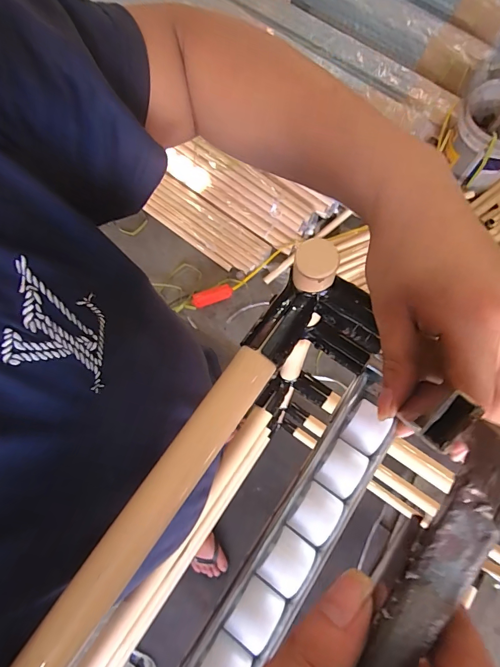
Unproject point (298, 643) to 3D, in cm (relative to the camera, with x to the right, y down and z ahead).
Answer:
(1.7, 10.8, 13.3)

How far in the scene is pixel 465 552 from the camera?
0.408ft

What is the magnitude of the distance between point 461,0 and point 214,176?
1.543m

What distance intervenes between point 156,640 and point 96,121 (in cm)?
147.7

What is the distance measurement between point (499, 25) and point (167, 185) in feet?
5.856

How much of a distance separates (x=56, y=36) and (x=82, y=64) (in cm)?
1.8

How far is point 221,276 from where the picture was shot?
1628 millimetres

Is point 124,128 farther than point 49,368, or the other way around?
point 124,128

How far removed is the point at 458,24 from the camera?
1.957m

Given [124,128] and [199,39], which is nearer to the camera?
[124,128]

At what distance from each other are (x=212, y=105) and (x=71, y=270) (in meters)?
0.176

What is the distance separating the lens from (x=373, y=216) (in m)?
0.227

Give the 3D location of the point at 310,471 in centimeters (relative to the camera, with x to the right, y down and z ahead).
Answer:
(4.4, 10.0, 27.8)

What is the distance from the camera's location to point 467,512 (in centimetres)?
12.5

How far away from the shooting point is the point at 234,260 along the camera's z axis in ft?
5.364

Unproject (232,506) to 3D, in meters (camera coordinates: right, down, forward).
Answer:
(-0.059, 0.595, 1.317)

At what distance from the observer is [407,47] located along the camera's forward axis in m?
1.893

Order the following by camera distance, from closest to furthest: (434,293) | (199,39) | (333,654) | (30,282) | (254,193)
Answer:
(333,654) → (434,293) → (30,282) → (199,39) → (254,193)

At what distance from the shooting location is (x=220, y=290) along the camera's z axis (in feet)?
5.120

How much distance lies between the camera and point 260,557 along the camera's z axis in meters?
0.257

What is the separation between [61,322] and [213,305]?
4.464ft

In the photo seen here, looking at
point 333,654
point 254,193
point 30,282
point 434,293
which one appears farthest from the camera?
point 254,193

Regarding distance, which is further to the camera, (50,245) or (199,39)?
(199,39)
